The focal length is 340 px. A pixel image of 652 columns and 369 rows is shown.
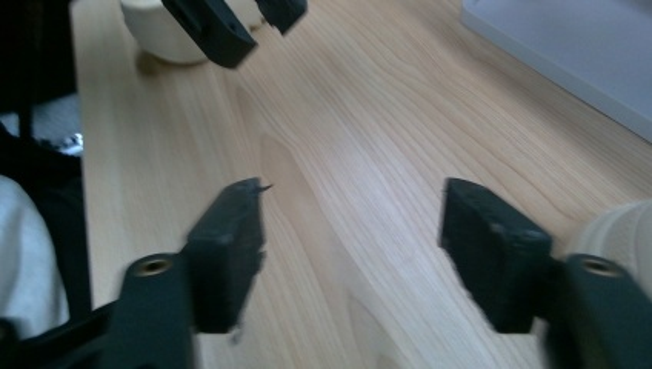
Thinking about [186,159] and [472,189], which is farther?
[186,159]

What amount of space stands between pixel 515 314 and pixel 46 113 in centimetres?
167.0

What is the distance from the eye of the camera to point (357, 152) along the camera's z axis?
0.734 ft

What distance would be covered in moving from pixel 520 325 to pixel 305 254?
12.7 centimetres

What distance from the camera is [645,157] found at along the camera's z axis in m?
0.201

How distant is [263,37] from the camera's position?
30.7cm

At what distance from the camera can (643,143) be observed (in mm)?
207

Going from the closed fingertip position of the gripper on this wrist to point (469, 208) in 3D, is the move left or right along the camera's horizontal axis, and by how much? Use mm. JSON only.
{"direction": "right", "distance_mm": 27}

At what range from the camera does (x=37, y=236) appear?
211 mm

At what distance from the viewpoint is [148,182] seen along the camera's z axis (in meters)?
0.227

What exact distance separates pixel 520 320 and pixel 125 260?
20.4 cm

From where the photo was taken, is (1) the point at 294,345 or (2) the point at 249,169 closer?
(1) the point at 294,345

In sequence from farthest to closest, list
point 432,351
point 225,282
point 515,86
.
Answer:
point 515,86, point 432,351, point 225,282

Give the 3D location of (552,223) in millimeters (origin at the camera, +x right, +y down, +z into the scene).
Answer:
(126, 22, 184)

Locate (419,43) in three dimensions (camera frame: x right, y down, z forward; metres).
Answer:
(0.079, -0.118, 0.281)

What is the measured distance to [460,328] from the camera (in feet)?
0.524

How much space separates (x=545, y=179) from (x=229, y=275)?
201 mm

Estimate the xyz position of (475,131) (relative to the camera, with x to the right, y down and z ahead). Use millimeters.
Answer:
(101, -35, 224)

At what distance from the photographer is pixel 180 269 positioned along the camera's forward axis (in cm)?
6.7

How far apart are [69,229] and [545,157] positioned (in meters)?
0.317

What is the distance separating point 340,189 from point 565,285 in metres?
0.151

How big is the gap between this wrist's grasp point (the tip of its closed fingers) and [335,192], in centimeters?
9.6

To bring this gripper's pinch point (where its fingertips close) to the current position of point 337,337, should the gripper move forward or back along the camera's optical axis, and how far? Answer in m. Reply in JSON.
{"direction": "forward", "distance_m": 0.051}

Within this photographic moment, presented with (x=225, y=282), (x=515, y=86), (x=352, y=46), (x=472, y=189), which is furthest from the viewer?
(x=352, y=46)

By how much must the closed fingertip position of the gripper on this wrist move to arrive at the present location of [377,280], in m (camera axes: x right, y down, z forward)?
(0.019, 0.044, 0.064)

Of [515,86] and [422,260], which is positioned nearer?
[422,260]

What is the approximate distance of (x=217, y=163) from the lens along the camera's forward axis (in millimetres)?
230
